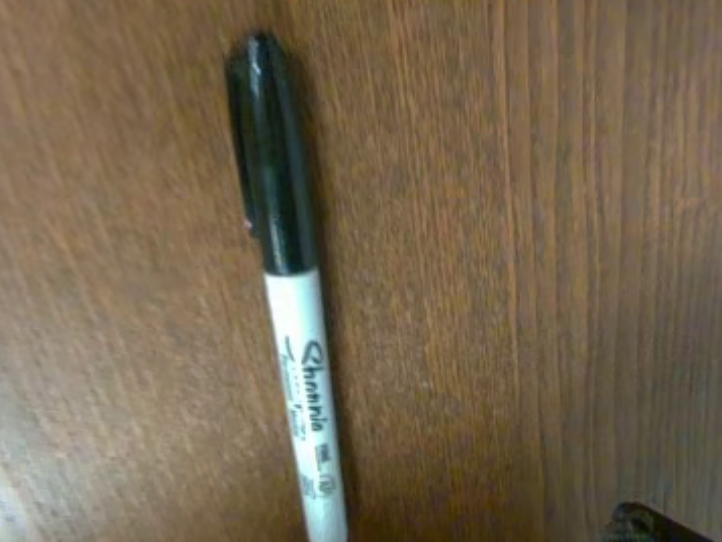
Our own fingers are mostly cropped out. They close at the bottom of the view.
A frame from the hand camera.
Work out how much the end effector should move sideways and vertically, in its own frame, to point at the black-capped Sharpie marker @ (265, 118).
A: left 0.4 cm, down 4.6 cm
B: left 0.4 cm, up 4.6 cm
B
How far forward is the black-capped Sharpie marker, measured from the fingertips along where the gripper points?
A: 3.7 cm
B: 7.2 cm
B
